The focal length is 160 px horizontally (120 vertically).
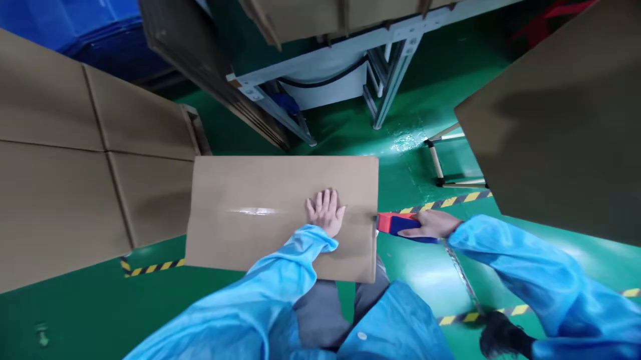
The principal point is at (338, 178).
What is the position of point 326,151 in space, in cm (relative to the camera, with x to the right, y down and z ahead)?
(-8.7, -26.3, 118.5)

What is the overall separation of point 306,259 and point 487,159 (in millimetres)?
684

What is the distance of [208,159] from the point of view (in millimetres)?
526

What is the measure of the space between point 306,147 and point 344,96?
48.1 cm

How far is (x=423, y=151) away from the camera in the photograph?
104.2cm

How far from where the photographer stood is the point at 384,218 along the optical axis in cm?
40.5

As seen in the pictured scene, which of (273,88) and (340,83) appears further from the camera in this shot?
(340,83)

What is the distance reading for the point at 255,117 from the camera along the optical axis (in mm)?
626

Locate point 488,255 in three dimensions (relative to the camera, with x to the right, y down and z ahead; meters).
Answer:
(0.240, 0.164, 0.256)

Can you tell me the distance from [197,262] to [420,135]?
139.7 centimetres

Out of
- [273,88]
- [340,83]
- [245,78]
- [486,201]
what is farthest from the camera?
[486,201]

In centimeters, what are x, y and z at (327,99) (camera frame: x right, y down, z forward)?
(-6.4, -61.8, 94.1)

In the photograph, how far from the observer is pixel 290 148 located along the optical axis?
126.3cm

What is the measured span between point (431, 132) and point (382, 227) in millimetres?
1000

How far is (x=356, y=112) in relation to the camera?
1.05m

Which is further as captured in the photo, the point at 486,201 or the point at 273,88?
the point at 486,201

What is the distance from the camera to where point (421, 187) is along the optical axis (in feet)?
3.46

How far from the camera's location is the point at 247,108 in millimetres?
564

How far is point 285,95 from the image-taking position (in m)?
0.76

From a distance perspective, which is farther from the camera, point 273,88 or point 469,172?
point 469,172

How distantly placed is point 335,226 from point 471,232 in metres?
0.29

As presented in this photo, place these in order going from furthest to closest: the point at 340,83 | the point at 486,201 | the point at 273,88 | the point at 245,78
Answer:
the point at 486,201 > the point at 340,83 > the point at 273,88 > the point at 245,78

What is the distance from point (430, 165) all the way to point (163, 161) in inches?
82.63
